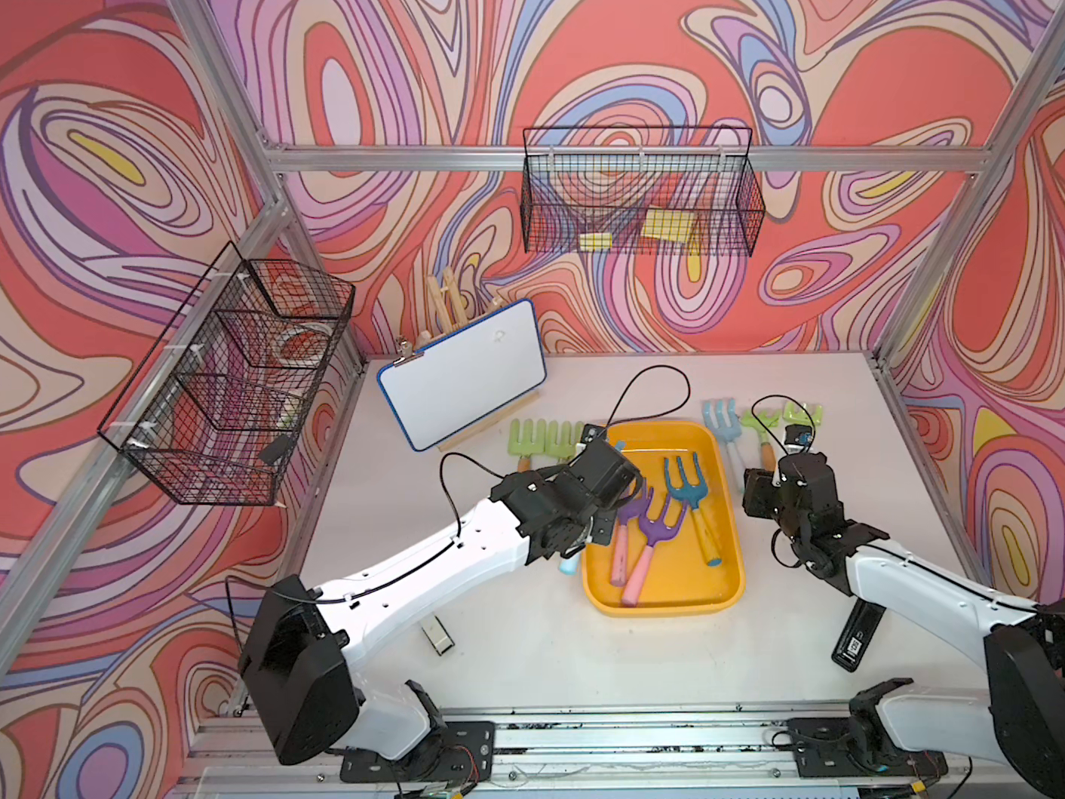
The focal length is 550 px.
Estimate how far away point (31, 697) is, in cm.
54.7
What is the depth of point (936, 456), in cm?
110.1
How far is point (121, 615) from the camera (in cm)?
65.6
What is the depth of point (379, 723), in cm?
55.0
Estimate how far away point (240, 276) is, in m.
0.814
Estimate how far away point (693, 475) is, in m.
1.028
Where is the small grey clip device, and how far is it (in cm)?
(446, 643), 82.2 cm
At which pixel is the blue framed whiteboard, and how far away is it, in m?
(479, 358), 0.928 m
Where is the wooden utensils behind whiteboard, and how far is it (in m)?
(443, 307), 0.907 m
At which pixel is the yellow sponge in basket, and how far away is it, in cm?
(675, 225), 91.4 cm
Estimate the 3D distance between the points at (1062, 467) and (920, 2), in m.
0.684
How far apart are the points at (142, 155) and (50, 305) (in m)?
0.237
